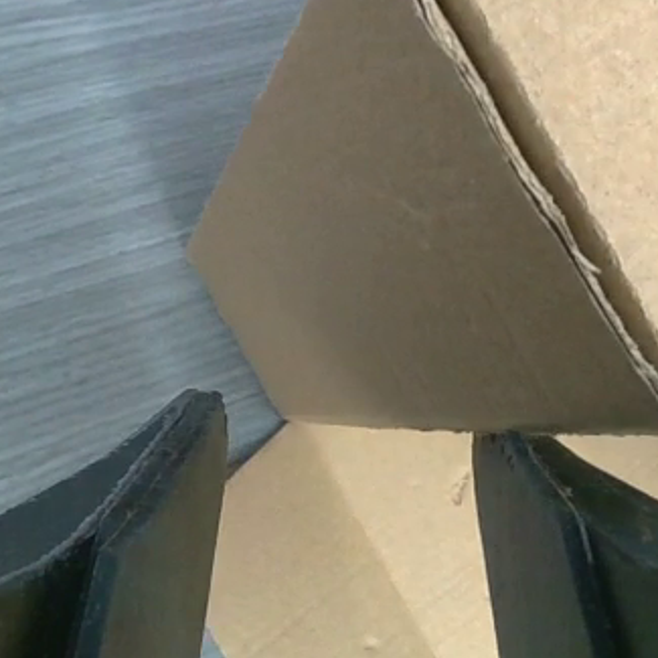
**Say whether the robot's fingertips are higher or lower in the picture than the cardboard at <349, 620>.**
Higher.

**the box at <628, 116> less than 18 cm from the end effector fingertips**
Yep.

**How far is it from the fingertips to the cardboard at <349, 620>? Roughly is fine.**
approx 12 cm

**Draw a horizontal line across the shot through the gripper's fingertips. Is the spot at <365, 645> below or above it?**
Below.

